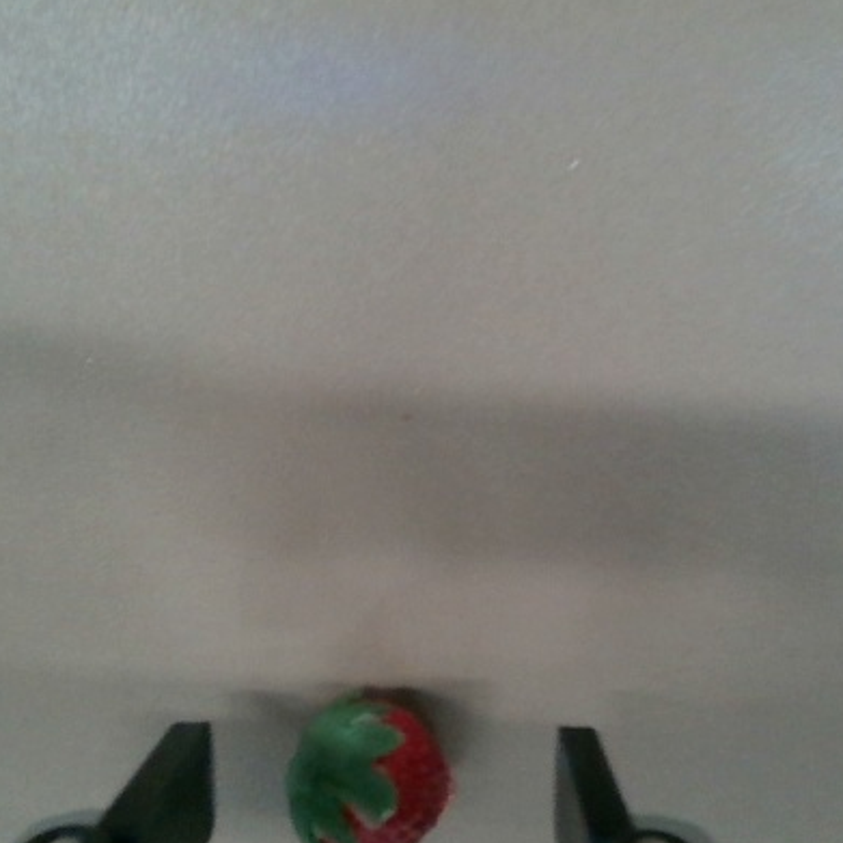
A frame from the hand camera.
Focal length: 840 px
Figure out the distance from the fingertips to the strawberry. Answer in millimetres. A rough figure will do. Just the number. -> 15
